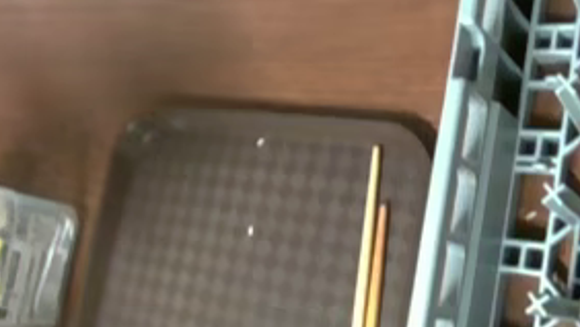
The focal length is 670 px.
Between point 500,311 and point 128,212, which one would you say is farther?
point 128,212

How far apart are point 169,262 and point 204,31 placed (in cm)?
19.7

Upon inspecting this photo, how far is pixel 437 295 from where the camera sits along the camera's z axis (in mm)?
316

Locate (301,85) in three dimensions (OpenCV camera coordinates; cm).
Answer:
(1.1, -5.9, 51.8)

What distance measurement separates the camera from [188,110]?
57.3 centimetres

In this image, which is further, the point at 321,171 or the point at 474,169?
the point at 321,171

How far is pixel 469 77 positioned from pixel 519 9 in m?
0.085

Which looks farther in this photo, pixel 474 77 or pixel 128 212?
pixel 128 212

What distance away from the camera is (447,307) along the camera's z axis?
334 millimetres

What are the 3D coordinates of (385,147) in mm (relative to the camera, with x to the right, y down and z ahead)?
(66, -11, 455)

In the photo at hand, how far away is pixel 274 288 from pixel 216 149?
0.420ft

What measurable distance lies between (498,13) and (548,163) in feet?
0.299

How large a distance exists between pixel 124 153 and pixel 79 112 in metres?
0.087

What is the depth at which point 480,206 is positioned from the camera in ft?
1.157

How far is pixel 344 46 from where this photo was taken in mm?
503

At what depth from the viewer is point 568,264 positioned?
0.364 metres

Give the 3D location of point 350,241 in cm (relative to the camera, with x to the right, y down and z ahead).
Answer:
(4.3, 5.4, 45.6)

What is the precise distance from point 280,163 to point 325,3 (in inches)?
5.07

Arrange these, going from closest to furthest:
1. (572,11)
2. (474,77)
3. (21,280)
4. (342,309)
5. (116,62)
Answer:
(474,77)
(572,11)
(342,309)
(21,280)
(116,62)

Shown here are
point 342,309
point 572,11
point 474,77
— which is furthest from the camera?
point 342,309

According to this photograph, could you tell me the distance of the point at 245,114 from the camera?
537 millimetres

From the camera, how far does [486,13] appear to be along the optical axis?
0.370 m

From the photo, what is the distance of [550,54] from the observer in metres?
0.393
